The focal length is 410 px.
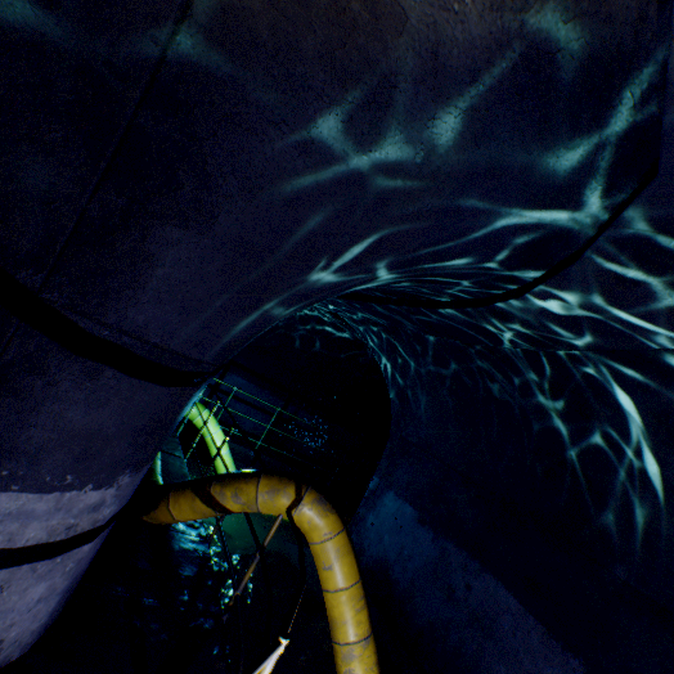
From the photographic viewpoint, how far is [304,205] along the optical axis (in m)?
1.96

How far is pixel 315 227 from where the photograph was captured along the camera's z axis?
82.7 inches

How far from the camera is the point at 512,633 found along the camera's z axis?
14.9 feet

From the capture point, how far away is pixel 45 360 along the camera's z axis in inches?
76.4

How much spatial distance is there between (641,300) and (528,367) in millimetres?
2449

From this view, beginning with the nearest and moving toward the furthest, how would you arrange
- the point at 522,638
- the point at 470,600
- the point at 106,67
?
the point at 106,67 → the point at 522,638 → the point at 470,600

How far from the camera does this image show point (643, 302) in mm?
2255

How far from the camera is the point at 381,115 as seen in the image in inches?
62.8

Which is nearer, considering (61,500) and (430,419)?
(61,500)

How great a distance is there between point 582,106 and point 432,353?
5184 millimetres

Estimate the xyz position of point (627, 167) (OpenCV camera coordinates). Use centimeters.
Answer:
(115, -66, 164)

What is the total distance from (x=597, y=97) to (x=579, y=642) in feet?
15.7

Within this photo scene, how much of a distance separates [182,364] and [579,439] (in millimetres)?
4072

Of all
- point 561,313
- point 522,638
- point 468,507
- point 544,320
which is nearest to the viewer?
point 561,313

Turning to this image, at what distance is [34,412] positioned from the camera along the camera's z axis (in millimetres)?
1979

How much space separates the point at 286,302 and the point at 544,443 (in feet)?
12.6

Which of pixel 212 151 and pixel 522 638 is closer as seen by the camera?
pixel 212 151

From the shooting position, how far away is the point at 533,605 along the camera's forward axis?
4.50m

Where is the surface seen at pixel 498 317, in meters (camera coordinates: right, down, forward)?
(1.44, -0.17, 3.67)

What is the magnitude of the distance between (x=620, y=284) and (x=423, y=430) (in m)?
5.43

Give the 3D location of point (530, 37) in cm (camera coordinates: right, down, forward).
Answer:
(59, -91, 129)

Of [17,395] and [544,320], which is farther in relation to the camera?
[544,320]

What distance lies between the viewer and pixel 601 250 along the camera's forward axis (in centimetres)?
204
